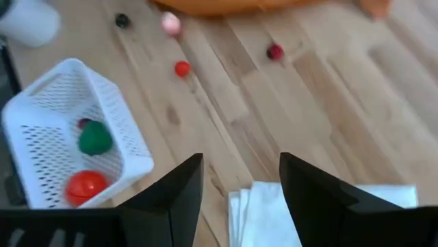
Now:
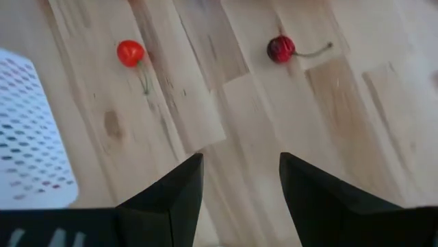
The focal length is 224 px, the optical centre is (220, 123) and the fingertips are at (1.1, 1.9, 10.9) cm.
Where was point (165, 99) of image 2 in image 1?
[206, 94]
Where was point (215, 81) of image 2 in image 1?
[237, 78]
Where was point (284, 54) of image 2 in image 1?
[277, 54]
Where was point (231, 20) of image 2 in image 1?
[242, 41]
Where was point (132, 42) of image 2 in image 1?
[183, 62]
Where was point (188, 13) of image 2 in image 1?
[215, 42]
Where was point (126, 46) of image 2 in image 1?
[179, 65]
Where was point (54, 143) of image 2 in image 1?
[133, 135]
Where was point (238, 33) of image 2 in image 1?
[247, 48]
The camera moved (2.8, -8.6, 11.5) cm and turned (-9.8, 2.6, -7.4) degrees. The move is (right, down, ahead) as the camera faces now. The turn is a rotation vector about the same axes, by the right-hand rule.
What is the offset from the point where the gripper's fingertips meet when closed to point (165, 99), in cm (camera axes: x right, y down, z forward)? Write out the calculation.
In image 1: (206, 94)
Lens distortion: small
With the camera's turn undone = (206, 94) rotated by (9.8, -2.6, 7.4) degrees = (202, 51)
Parallax in y = 51 - 99 = -48 px
Pixels from centre = 51 - 123 = -72 px
Depth = (focal length · move down - pixels from centre · move ahead) / parallax = (224 · (-8.6) - (-72) · 11.5) / (-48) = (-1926.4 - (-828)) / (-48) = -1098.4 / (-48) = 22.9 cm
Right of the camera = (x - centre x) · depth / focal length = (165 - 220) · 22.9 / 224 = -5.6 cm
Down from the camera = (y - centre y) · depth / focal length = (99 - 123) · 22.9 / 224 = -2.5 cm
Offset = (right, down, depth) - fingertips = (-5.6, -2.5, 22.9) - (1.1, 1.9, 10.9) = (-6.7, -4.4, 12.0) cm
Is that point where the fingertips would close? no
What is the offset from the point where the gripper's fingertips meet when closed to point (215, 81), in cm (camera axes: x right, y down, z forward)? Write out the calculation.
In image 1: (237, 78)
Lens distortion: small
With the camera's turn undone = (237, 78) rotated by (9.8, -2.6, 7.4) degrees = (236, 39)
Parallax in y = 39 - 81 = -42 px
Pixels from centre = 39 - 123 = -84 px
Depth = (focal length · move down - pixels from centre · move ahead) / parallax = (224 · (-8.6) - (-84) · 11.5) / (-42) = (-1926.4 - (-966)) / (-42) = -960.4 / (-42) = 22.9 cm
Right of the camera = (x - centre x) · depth / focal length = (215 - 220) · 22.9 / 224 = -0.5 cm
Down from the camera = (y - centre y) · depth / focal length = (81 - 123) · 22.9 / 224 = -4.3 cm
Offset = (right, down, depth) - fingertips = (-0.5, -4.3, 22.9) - (1.1, 1.9, 10.9) = (-1.6, -6.2, 12.0) cm
Is that point where the fingertips would close? no
